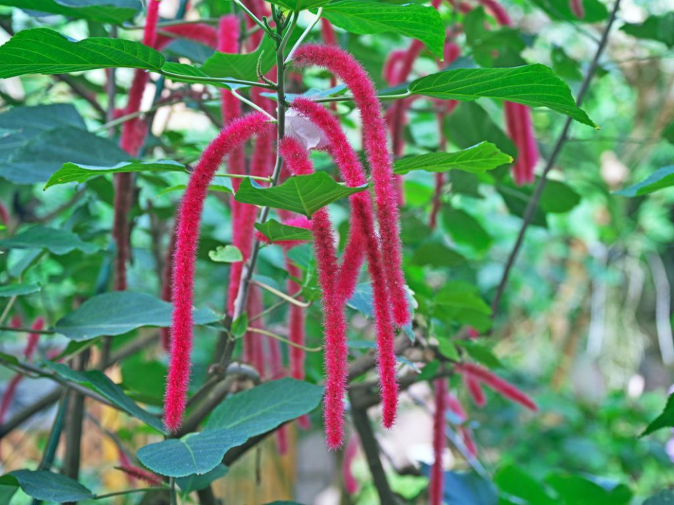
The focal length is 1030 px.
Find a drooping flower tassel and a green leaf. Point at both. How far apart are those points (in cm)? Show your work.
Drooping flower tassel: at (369, 246), depth: about 79.1 cm
Green leaf: at (503, 88), depth: about 85.8 cm
Offset across the image: about 17.5 cm
Depth offset = 85.8 - 79.1 = 6.7 cm
Distance = sqrt(offset across the image^2 + depth offset^2) = sqrt(17.5^2 + 6.7^2) = 18.7 cm
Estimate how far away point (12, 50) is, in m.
0.82
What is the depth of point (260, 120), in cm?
84.2
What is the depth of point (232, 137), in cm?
82.6
